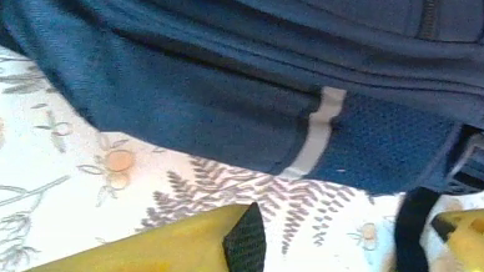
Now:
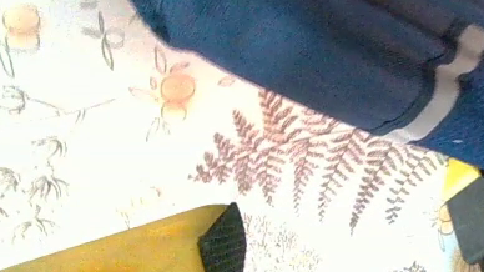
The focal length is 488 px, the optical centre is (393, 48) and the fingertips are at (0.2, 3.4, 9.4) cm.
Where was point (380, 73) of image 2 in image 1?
[263, 127]
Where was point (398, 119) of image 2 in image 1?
[285, 159]
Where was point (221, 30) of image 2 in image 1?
[135, 113]
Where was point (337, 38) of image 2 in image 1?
[223, 106]
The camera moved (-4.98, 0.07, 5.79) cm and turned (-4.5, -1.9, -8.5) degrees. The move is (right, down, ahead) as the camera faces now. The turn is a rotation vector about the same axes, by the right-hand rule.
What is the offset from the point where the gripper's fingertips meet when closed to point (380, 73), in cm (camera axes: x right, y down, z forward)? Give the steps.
Match in image 1: (263, 127)
Lens distortion: small
Corrected for the turn = (263, 127) rotated by (4.5, 1.9, 8.5) degrees = (274, 69)
Shift in x = 274 − 380 = -106 px
Pixels from centre = 274 − 393 = -119 px
Depth = (focal length × move right − pixels from centre × move ahead) ÷ shift = (488 × (-4.98) − (-119) × 5.79) ÷ (-106) = (-2430.24 − (-689.01)) ÷ (-106) = -1741.23 ÷ (-106) = 16.4 cm
Right of the camera = (x − centre x) × depth ÷ focal length = (380 − 393) × 16.4 ÷ 488 = -0.4 cm
Down from the camera = (y − centre y) × depth ÷ focal length = (73 − 48) × 16.4 ÷ 488 = 0.8 cm
From the fingertips = (right, down, depth) − fingertips = (-0.4, 0.8, 16.4) − (0.2, 3.4, 9.4) = (-0.6, -2.6, 7.0) cm
Is that point where the fingertips would close? no
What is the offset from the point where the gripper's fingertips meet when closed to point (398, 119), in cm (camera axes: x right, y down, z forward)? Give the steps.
Match in image 1: (285, 159)
Lens distortion: small
Corrected for the turn = (285, 159) rotated by (4.5, 1.9, 8.5) degrees = (291, 103)
Shift in x = 291 − 398 = -107 px
Pixels from centre = 291 − 393 = -102 px
Depth = (focal length × move right − pixels from centre × move ahead) ÷ shift = (488 × (-4.98) − (-102) × 5.79) ÷ (-107) = (-2430.24 − (-590.58)) ÷ (-107) = -1839.66 ÷ (-107) = 17.2 cm
Right of the camera = (x − centre x) × depth ÷ focal length = (398 − 393) × 17.2 ÷ 488 = 0.2 cm
Down from the camera = (y − centre y) × depth ÷ focal length = (119 − 48) × 17.2 ÷ 488 = 2.5 cm
From the fingertips = (right, down, depth) − fingertips = (0.2, 2.5, 17.2) − (0.2, 3.4, 9.4) = (0.0, -0.9, 7.8) cm
Is that point where the fingertips would close? no
